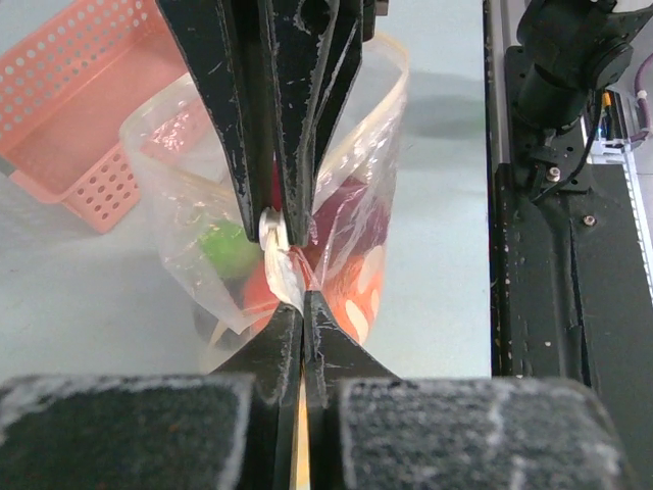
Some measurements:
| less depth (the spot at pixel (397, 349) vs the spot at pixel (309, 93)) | spot at pixel (309, 93) |
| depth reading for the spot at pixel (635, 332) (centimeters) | 36.8 |
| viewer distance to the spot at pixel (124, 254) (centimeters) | 43.2 |
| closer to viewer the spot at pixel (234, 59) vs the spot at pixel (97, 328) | spot at pixel (234, 59) |
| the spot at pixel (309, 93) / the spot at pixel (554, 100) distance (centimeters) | 38.4 |
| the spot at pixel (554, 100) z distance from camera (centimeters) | 42.2 |
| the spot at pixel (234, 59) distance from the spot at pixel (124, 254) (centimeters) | 36.5 |
